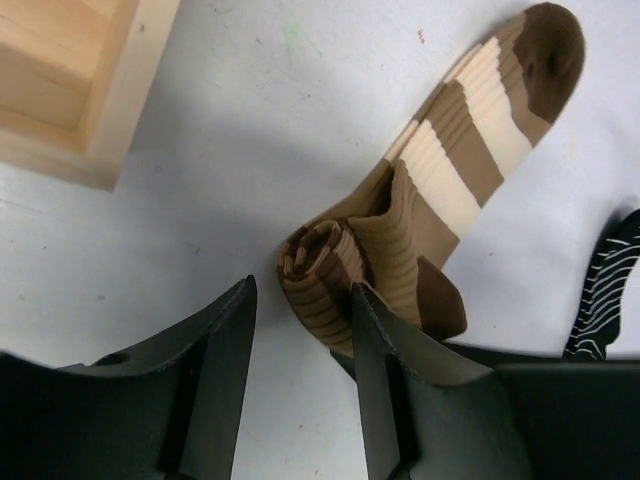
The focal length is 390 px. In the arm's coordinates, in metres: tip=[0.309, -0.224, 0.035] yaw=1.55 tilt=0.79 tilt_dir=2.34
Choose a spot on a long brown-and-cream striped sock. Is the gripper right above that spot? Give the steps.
Long brown-and-cream striped sock: at (390, 237)
Where the gripper would land: (292, 281)
Gap right in the image ≈ 0.046 m
Gap up in the image ≈ 0.012 m
Image right, in the arm's axes = (cos(yaw), sin(yaw)) = (cos(1.55), sin(1.55)) = (0.021, 1.000)
Image up, in the arm's axes = (-sin(yaw), cos(yaw)) = (-1.000, 0.021)
Move = gap right × image right + gap up × image up = 0.046 × (0.021, 1.000) + 0.012 × (-1.000, 0.021) = (-0.011, 0.046) m
New position = tip + move = (0.309, -0.224) + (-0.011, 0.046) = (0.298, -0.178) m
Length of the move = √((-0.011)² + 0.046²) = 0.047 m
Lined up (within 0.02 m)? 0.047 ≥ 0.02, so no
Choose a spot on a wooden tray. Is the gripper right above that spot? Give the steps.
Wooden tray: at (78, 59)
Where the gripper would land: (292, 281)
Gap right in the image ≈ -0.060 m
Gap up in the image ≈ 0.079 m
Image right, in the arm's axes = (cos(yaw), sin(yaw)) = (cos(1.55), sin(1.55)) = (0.021, 1.000)
Image up, in the arm's axes = (-sin(yaw), cos(yaw)) = (-1.000, 0.021)
Move = gap right × image right + gap up × image up = -0.060 × (0.021, 1.000) + 0.079 × (-1.000, 0.021) = (-0.080, -0.058) m
New position = tip + move = (0.309, -0.224) + (-0.080, -0.058) = (0.229, -0.282) m
Length of the move = √((-0.080)² + (-0.058)²) = 0.099 m
Lined up (within 0.02 m)? 0.099 ≥ 0.02, so no
